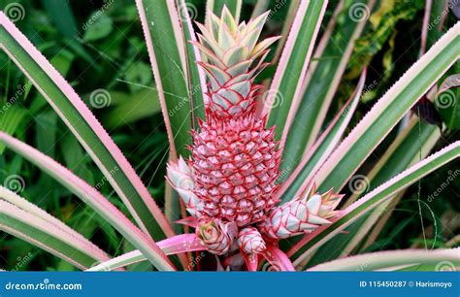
Input: How long is the pineapple crown from one end to the other? Measure in m.
Output: It measures roughly 0.119 m.
Input: Tell me the distance from the viewpoint to the pink-edged leaf @ column 320, row 148. Measure in m.
Output: Its depth is about 1.102 m.
Input: How much is the distance from the pineapple crown @ column 232, row 62 to the pink-edged leaf @ column 320, row 148? Measure in m.
Output: Close to 0.230 m.
